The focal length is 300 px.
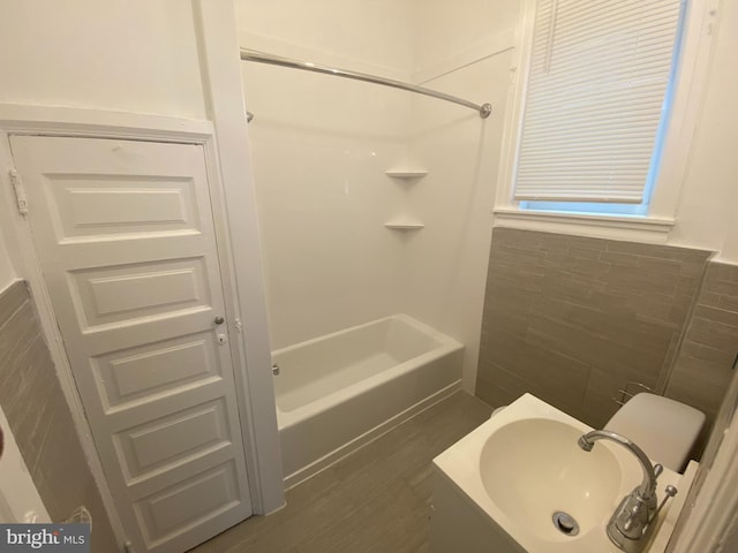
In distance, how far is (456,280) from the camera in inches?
86.0

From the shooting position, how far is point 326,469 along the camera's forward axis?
167 centimetres

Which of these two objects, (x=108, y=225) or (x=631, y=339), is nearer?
(x=108, y=225)

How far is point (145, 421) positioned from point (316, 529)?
2.98 ft

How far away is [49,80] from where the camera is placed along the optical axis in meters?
0.77

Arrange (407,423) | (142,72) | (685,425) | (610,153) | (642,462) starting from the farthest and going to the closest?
(407,423), (610,153), (685,425), (142,72), (642,462)

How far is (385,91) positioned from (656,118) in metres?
1.58

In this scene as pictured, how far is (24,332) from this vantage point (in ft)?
2.40

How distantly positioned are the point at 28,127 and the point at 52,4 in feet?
1.02

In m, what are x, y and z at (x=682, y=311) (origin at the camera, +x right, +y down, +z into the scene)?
(1.30, 0.15, 1.24)

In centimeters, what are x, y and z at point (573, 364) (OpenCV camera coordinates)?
(110, 48, 161)

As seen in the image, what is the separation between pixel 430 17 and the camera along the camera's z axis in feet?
6.70

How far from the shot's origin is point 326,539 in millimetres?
1331

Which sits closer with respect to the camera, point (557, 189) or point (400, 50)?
point (557, 189)

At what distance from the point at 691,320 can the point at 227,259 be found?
5.88 ft

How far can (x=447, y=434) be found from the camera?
1.90 metres

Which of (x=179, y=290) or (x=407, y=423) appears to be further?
(x=407, y=423)

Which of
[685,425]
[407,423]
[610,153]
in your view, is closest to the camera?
[685,425]

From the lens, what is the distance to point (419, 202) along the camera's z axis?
2361mm

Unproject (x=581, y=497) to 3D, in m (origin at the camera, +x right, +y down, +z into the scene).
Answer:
(0.60, 0.63, 0.85)

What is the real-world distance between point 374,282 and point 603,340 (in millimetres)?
1555

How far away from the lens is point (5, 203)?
0.76 m

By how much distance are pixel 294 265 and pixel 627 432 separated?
1881 millimetres
